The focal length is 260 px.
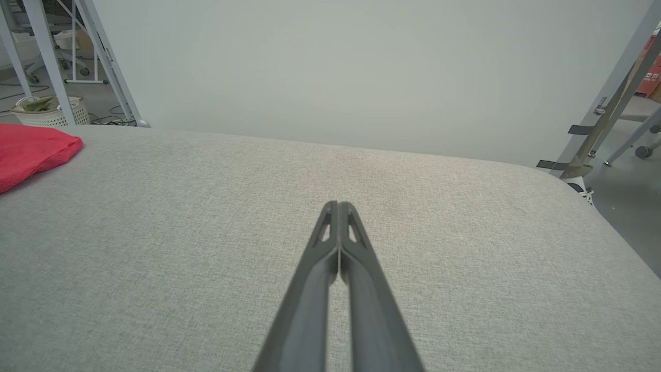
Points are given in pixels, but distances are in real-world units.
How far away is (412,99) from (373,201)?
34.8 centimetres

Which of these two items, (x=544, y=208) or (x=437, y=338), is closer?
(x=437, y=338)

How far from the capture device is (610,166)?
3.895ft

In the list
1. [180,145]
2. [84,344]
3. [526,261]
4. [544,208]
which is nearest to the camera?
[84,344]

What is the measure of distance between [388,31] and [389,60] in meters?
0.053

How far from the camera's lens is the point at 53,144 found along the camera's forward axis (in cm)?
37.2

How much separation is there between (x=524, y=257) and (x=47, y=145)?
666mm

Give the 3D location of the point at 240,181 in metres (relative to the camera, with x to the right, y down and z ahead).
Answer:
(-0.123, -0.005, 0.348)

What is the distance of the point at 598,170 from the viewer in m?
1.152

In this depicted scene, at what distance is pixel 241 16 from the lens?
0.545 metres

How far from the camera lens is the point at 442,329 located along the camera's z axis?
206mm

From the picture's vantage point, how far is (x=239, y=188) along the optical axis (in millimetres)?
334

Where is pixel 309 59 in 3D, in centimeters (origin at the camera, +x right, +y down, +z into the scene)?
(-4.6, -28.3, 56.9)

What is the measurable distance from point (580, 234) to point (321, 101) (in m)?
0.533

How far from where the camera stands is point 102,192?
322 mm

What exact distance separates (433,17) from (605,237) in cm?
44.4

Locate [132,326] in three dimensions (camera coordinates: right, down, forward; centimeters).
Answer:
(-16.1, 11.5, 19.9)

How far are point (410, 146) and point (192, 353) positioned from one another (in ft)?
1.940

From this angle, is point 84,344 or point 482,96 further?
point 482,96

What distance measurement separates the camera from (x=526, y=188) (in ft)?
1.246

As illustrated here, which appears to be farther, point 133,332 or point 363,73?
point 363,73

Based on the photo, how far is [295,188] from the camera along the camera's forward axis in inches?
13.36

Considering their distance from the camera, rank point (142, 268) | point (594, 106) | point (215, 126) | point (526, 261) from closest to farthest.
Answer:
1. point (142, 268)
2. point (526, 261)
3. point (594, 106)
4. point (215, 126)
